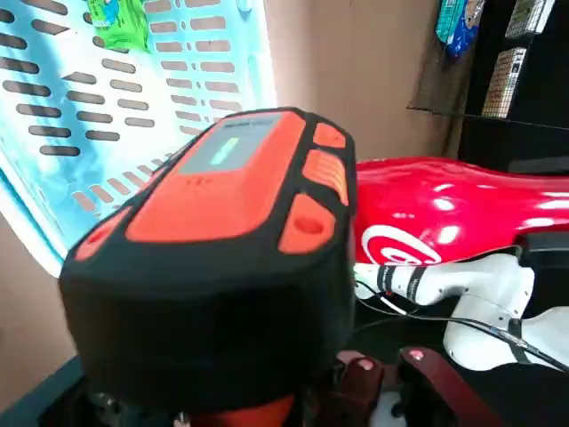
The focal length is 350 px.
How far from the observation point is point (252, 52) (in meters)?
0.307

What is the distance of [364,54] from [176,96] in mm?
449

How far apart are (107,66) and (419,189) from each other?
38.8cm

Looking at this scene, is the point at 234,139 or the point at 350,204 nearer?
the point at 350,204

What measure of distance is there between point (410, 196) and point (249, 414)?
9.2 centimetres

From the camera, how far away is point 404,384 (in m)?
0.098

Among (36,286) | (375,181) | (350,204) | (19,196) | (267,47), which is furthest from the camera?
(36,286)

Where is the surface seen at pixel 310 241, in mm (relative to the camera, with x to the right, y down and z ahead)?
(5, 4, 64)

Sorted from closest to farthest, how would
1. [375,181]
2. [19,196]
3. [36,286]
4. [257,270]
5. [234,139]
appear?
[257,270] → [234,139] → [375,181] → [19,196] → [36,286]

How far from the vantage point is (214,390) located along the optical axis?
6.1 cm

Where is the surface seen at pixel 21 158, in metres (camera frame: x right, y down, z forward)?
(-0.273, -0.062, 0.353)

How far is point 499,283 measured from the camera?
684 millimetres

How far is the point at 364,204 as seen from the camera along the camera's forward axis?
134 mm

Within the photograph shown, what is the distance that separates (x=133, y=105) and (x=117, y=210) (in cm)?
38.7

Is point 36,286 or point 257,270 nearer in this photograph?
point 257,270

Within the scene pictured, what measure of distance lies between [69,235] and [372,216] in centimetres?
28.7

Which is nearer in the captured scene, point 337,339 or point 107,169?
point 337,339

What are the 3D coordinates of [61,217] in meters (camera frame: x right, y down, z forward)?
(-0.217, -0.001, 0.331)

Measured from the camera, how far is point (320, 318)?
0.063 metres

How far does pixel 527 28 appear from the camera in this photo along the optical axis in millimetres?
810

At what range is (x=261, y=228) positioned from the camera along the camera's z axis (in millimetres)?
67

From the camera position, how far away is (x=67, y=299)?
0.205 feet

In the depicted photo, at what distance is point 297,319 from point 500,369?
0.798m
